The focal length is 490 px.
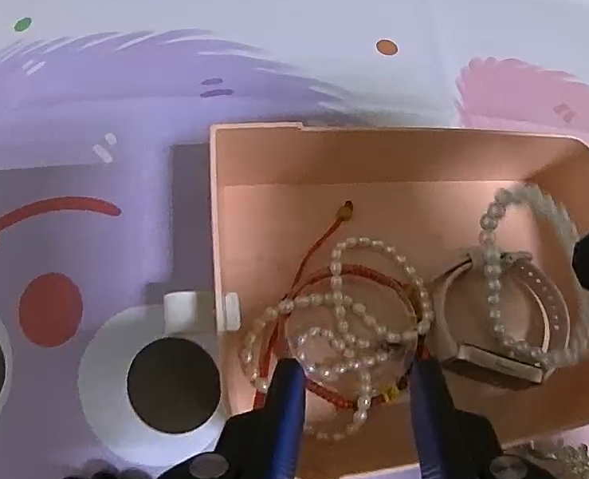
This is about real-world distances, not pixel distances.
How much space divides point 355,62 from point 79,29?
16.7cm

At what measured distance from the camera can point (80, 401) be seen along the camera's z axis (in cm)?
18.8

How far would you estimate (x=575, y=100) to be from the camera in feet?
0.882

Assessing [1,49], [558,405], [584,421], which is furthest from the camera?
[1,49]

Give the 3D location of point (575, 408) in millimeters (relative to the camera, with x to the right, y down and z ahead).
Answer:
(120, 73, 178)

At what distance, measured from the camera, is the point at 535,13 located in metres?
0.295

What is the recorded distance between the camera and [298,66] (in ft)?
0.840

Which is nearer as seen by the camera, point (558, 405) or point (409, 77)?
point (558, 405)

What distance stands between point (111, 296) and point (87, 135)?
86mm

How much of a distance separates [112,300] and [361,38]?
19.5 centimetres

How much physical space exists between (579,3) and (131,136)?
34.1 centimetres

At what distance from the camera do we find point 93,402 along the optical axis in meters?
0.188

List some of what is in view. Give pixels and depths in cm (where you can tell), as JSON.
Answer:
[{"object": "pearl necklace", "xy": [346, 326]}, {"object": "pink tray", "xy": [402, 146], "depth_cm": 20.1}, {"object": "red cord bracelet", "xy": [326, 262]}]

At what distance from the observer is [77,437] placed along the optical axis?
0.182 meters

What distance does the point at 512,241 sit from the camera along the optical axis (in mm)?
226

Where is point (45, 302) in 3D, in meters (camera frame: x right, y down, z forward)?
(-0.114, 0.028, 0.201)

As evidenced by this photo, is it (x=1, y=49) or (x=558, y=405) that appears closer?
(x=558, y=405)

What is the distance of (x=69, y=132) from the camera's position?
0.232m
